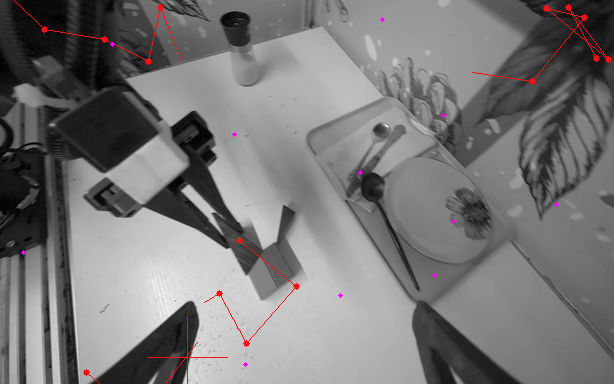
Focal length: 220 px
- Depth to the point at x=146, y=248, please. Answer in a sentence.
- From the viewpoint of this photo, the point at x=146, y=248 is 0.367 m away.
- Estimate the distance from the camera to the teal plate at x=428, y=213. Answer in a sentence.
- Seen from the camera, the teal plate at x=428, y=213 lies at a depth of 0.412 m.
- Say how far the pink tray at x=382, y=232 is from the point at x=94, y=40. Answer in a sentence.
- The distance separating the pink tray at x=382, y=232 and the point at x=94, y=40 is roughly 0.415 m.
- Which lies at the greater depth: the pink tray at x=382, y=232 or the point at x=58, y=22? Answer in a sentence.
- Comparing the point at x=58, y=22 and the pink tray at x=382, y=232, the more distant object is the pink tray at x=382, y=232.
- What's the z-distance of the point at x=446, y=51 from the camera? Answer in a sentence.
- Relative to the camera, the point at x=446, y=51 sits at a depth of 0.419 m.
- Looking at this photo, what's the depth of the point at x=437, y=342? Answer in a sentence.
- Seen from the camera, the point at x=437, y=342 lies at a depth of 0.078 m.
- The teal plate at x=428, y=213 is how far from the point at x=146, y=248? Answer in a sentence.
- The real-world distance between the point at x=146, y=248 and the teal plate at x=428, y=213 is approximately 0.511 m.
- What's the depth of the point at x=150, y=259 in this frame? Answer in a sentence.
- From where the picture was taken, the point at x=150, y=259 is about 0.360 m away.
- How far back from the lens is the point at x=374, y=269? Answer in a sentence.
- In this image, the depth of the point at x=374, y=269 is roughly 0.373 m.
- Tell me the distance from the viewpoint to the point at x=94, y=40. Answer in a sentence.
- The distance between the lens and the point at x=94, y=40 is 0.135 m.
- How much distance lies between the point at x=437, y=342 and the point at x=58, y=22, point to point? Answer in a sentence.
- The estimated distance from the point at x=58, y=22 to the point at x=437, y=342 is 0.239 m.
